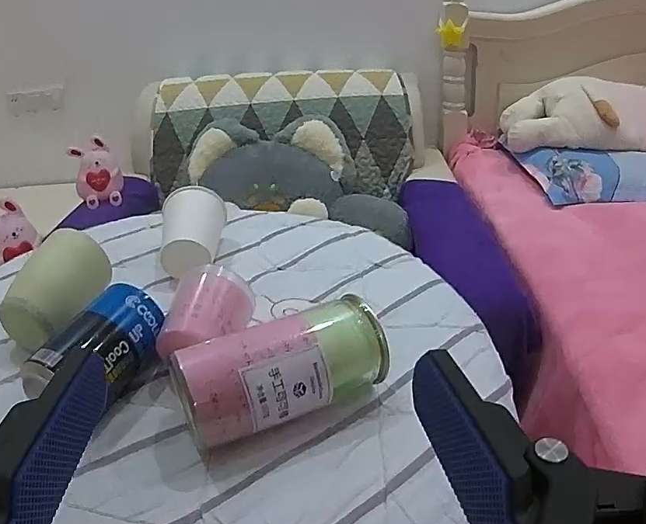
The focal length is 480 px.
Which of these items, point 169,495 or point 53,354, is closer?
point 169,495

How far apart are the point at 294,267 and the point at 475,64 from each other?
99.5 cm

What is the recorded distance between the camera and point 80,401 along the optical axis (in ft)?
0.305

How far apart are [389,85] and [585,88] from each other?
52.9 centimetres

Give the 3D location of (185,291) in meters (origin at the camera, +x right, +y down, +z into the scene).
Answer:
(-0.104, 0.023, 0.355)

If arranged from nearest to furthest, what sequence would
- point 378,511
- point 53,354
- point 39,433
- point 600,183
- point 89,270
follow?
point 39,433 < point 378,511 < point 53,354 < point 89,270 < point 600,183

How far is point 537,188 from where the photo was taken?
1.010 meters

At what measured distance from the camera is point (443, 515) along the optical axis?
239 mm

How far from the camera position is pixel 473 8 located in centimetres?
113.1

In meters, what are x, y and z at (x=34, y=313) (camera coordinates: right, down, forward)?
(-0.230, 0.045, 0.336)

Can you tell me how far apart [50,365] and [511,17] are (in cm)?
129.8

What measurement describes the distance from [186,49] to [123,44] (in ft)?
0.649

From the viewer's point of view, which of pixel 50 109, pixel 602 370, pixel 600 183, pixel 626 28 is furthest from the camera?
pixel 50 109

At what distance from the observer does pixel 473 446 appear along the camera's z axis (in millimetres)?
90

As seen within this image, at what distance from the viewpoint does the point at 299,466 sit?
0.275 metres

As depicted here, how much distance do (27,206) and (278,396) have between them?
1395 millimetres

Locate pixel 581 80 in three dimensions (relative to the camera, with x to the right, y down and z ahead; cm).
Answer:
(70.7, -46.3, 108.2)

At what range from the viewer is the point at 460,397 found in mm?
100

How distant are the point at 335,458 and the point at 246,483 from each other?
56 mm

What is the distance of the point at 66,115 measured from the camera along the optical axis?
132.1 centimetres

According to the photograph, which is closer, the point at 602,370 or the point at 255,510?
the point at 255,510

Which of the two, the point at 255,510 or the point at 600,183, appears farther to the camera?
the point at 600,183

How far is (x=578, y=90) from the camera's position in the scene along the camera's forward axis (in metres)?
1.054
